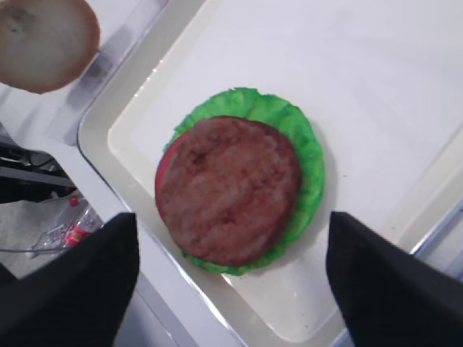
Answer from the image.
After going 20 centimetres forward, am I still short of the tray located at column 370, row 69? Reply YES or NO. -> NO
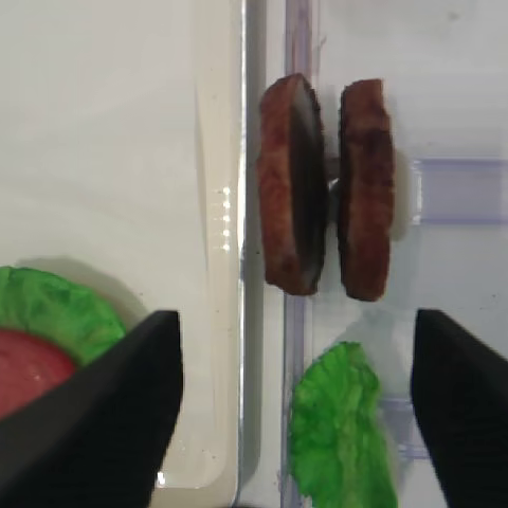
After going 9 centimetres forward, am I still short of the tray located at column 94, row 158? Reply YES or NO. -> YES
